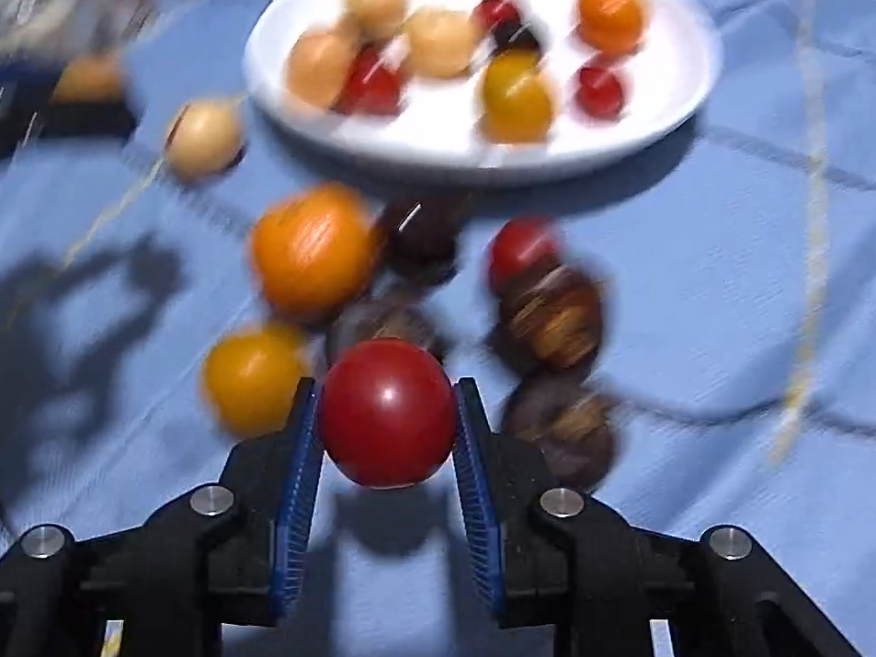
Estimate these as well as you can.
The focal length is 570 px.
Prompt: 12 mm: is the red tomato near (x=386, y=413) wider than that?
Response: Yep

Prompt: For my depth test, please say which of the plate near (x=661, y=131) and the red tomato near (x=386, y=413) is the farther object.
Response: The plate

